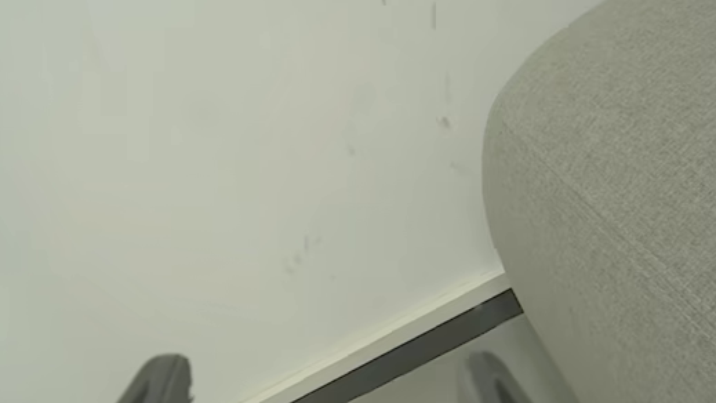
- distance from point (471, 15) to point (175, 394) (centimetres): 59.4
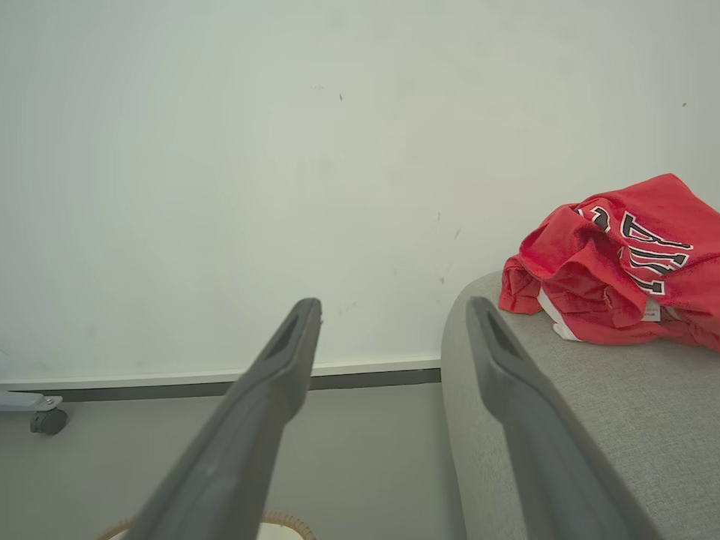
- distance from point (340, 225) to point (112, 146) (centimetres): 41.6
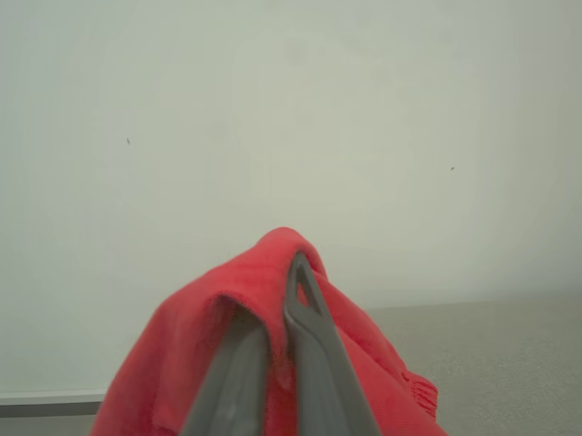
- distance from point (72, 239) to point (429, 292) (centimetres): 69.5
